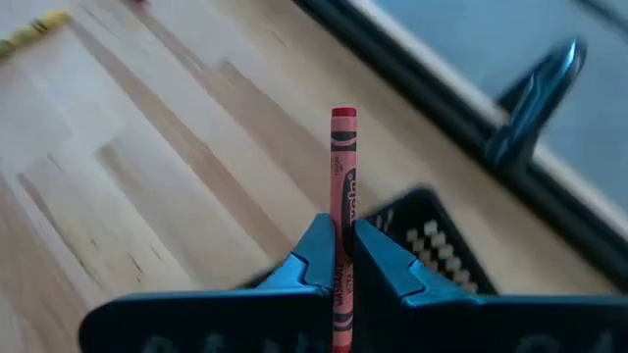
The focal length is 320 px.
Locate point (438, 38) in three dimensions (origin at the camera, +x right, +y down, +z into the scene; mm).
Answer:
(93, -108, 247)

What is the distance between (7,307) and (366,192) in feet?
0.776

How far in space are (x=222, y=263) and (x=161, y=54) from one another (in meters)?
0.163

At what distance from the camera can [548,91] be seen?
183 millimetres

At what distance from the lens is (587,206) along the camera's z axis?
0.635 ft

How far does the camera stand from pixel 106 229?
8.20 inches

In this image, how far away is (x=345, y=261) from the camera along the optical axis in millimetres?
98

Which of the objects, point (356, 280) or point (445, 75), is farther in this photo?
point (445, 75)

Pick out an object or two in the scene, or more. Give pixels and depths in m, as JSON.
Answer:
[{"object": "red crayon", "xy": [343, 172], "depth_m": 0.098}]

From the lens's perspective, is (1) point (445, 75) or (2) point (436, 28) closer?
(1) point (445, 75)

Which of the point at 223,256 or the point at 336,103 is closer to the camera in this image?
the point at 223,256

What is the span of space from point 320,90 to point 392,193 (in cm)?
9.1

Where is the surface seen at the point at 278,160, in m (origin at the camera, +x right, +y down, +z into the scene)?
(-0.028, -0.012, 0.221)

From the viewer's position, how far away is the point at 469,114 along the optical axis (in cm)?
21.1

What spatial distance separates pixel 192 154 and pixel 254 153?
0.043 m

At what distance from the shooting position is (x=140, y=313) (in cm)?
3.6

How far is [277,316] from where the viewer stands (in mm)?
36

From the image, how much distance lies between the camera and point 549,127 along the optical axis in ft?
0.752
